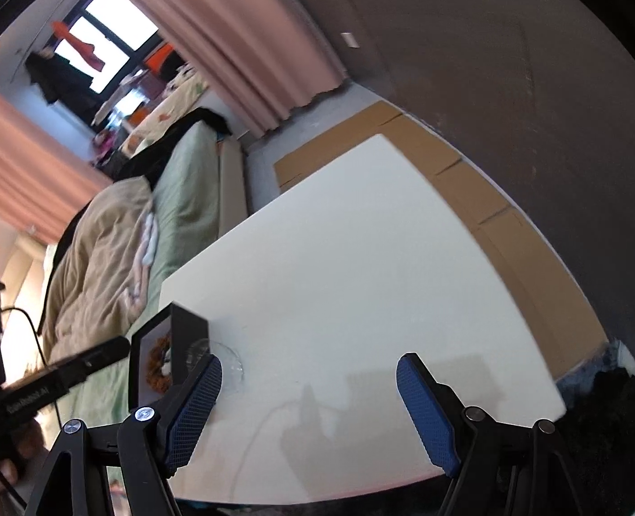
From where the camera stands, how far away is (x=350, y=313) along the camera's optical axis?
0.234 metres

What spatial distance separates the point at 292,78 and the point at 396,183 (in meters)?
1.506

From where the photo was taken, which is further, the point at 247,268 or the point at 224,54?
the point at 224,54

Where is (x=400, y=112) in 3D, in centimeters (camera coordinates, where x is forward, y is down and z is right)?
(112.2, -68.6, 38.6)

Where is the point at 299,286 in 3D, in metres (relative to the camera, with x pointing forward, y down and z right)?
(0.281, 0.029, -0.018)

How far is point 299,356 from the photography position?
237 millimetres

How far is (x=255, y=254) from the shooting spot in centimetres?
34.7

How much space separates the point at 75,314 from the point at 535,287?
1.309m

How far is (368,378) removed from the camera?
19.4cm

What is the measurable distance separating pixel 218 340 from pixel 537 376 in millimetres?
320

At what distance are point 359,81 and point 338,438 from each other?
1734 millimetres

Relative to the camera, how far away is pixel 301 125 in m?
1.524

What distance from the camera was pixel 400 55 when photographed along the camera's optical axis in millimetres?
748

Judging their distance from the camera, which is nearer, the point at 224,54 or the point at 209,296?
the point at 209,296

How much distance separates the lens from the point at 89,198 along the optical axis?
1.514 m

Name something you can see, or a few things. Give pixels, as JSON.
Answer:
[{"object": "box", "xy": [167, 352]}]

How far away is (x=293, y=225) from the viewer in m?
0.336

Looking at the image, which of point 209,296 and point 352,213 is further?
point 209,296
